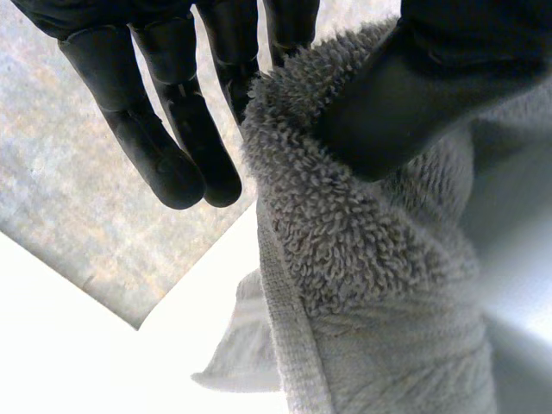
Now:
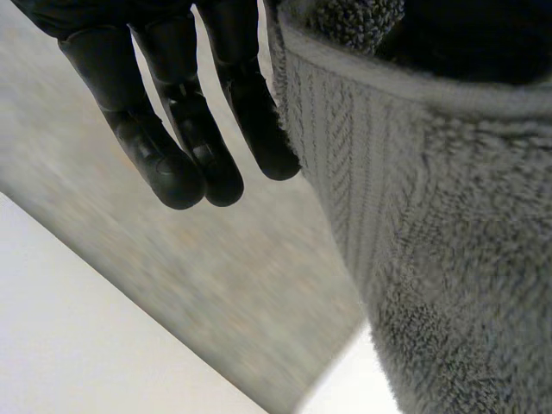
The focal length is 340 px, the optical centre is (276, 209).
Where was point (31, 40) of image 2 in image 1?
out of view
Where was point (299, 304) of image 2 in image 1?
[159, 209]
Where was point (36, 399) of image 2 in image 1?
out of view
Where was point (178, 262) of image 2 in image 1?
[11, 151]
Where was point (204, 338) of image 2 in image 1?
[46, 239]
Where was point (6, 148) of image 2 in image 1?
out of view
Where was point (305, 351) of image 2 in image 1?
[162, 257]
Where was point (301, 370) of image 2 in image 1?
[156, 275]
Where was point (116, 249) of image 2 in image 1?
out of view
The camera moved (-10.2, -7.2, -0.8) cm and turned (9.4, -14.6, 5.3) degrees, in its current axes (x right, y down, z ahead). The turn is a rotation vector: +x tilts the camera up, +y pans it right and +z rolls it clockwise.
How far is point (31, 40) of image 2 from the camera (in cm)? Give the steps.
Match in image 1: out of view, so can't triangulate
Depth ≈ 73.5 cm
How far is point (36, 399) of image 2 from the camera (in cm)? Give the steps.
Match in image 1: out of view, so can't triangulate
Depth ≈ 43.7 cm
